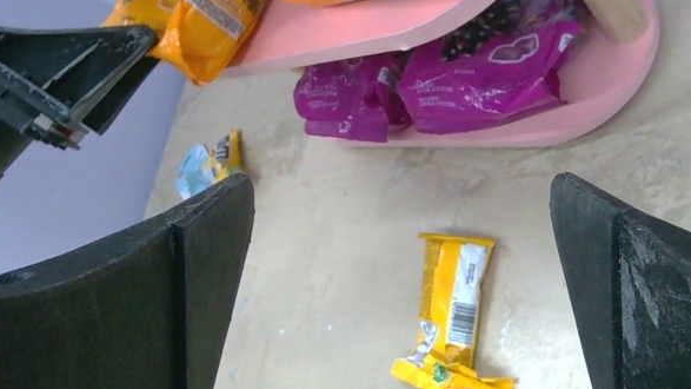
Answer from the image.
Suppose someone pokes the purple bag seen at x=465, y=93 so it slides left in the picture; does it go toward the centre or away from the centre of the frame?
toward the centre

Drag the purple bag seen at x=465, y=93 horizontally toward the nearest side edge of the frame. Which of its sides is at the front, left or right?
right

